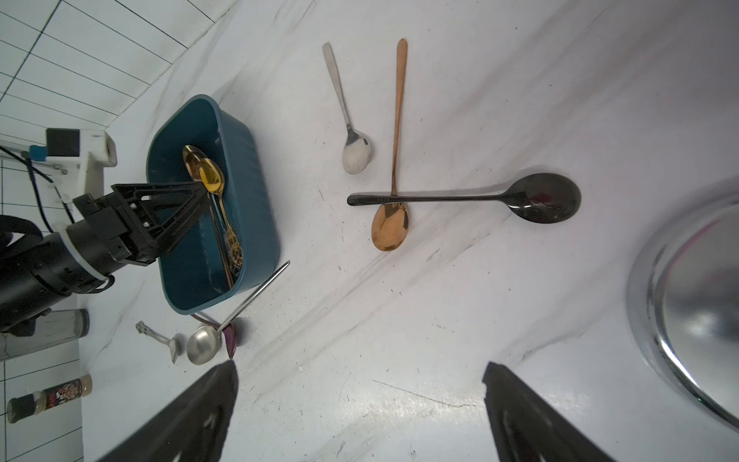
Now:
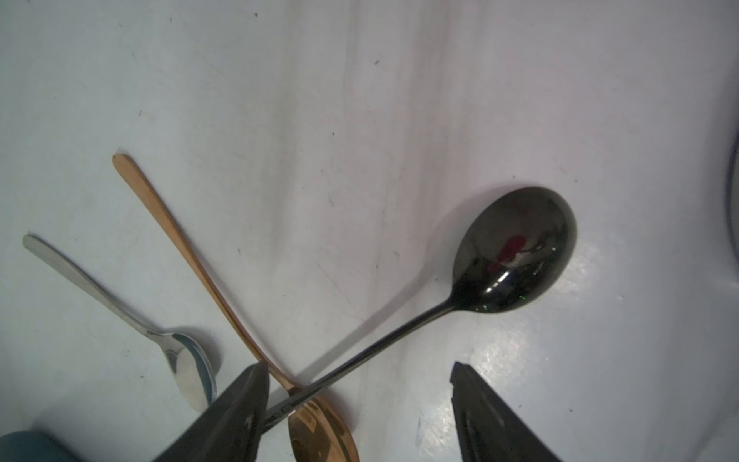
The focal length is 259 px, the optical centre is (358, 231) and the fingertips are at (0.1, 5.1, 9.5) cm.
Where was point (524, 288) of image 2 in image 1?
[532, 217]
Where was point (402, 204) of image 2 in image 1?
[511, 150]
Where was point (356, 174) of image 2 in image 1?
[502, 124]
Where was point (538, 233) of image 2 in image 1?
[557, 202]
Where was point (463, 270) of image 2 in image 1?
[515, 192]
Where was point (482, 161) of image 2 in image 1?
[560, 157]
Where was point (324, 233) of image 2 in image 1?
[466, 139]
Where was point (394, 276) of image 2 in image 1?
[481, 179]
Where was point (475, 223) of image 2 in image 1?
[535, 177]
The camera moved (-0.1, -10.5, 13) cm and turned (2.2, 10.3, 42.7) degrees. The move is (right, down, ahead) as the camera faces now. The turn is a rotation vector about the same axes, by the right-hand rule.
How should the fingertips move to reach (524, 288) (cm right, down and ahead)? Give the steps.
In image 1: (532, 217)
Lens distortion: small
Without the rotation = (532, 217) rotated by (-2.2, -10.3, -42.7) degrees = (428, 139)
Parallax in y = 139 − 288 = -149 px
Pixels from centre = 139 − 231 = -92 px
Depth = (focal length × move down − pixels from centre × move ahead) / parallax = (259 × (-10.5) − (-92) × 13) / (-149) = (-2719.5 − (-1196)) / (-149) = -1523.5 / (-149) = 10.2 cm
Right of the camera = (x − centre x) × depth / focal length = (524 − 358) × 10.2 / 259 = 6.5 cm
Down from the camera = (y − centre y) × depth / focal length = (288 − 231) × 10.2 / 259 = 2.2 cm
From the fingertips = (right, down, depth) − fingertips = (6.5, 2.2, 10.2) − (0.1, 5.1, 9.5) = (6.4, -2.9, 0.7) cm
Is that point where the fingertips would close? no
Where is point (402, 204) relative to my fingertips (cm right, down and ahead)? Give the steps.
In image 1: (511, 150)
Lens distortion: small
Without the rotation = (511, 150) rotated by (-2.2, -10.3, -42.7) degrees = (374, 104)
Parallax in y = 104 − 204 = -100 px
Pixels from centre = 104 − 231 = -127 px
Depth = (focal length × move down − pixels from centre × move ahead) / parallax = (259 × (-10.5) − (-127) × 13) / (-100) = (-2719.5 − (-1651)) / (-100) = -1068.5 / (-100) = 10.7 cm
Right of the camera = (x − centre x) × depth / focal length = (402 − 358) × 10.7 / 259 = 1.8 cm
Down from the camera = (y − centre y) × depth / focal length = (204 − 231) × 10.7 / 259 = -1.1 cm
From the fingertips = (right, down, depth) − fingertips = (1.8, -1.1, 10.7) − (0.1, 5.1, 9.5) = (1.7, -6.2, 1.2) cm
Is that point where the fingertips would close? no
